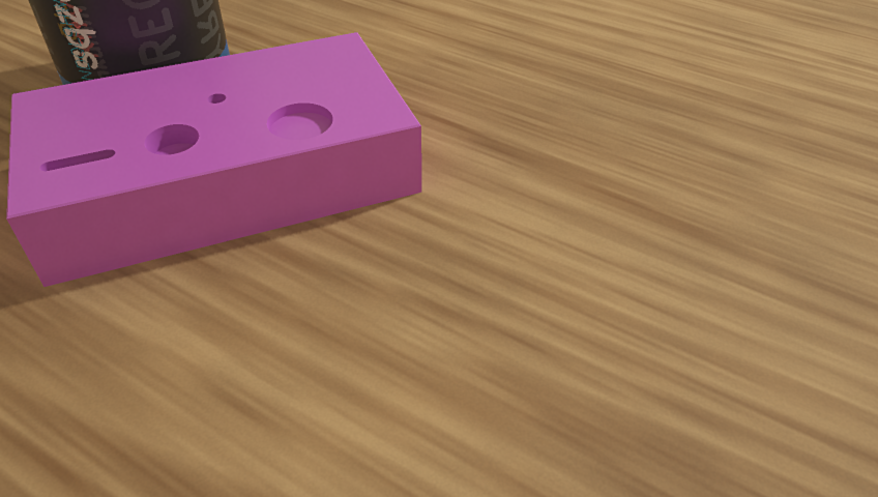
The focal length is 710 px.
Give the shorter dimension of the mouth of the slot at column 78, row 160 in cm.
0.5 centimeters
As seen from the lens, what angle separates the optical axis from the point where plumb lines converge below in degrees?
46 degrees
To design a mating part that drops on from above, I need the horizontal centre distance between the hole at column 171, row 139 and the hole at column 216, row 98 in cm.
2.4 centimeters
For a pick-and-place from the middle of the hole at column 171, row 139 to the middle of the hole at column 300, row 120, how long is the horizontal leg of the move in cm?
3.9 centimeters
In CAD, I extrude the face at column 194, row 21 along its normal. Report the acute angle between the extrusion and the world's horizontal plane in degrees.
0 degrees
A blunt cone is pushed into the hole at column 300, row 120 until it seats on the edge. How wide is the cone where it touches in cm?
2.1 centimeters
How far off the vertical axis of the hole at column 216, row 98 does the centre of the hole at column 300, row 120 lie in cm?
3.2 centimeters
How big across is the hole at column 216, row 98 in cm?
0.6 centimeters
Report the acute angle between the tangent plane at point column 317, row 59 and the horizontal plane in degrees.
0 degrees
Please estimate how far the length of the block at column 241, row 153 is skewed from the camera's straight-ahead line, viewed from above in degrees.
67 degrees
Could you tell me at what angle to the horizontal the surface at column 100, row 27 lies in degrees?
90 degrees
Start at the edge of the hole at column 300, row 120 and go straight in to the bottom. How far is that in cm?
0.4 centimeters
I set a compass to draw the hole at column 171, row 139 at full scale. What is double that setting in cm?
1.6 centimeters
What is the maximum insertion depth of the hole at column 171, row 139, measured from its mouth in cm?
0.7 centimeters
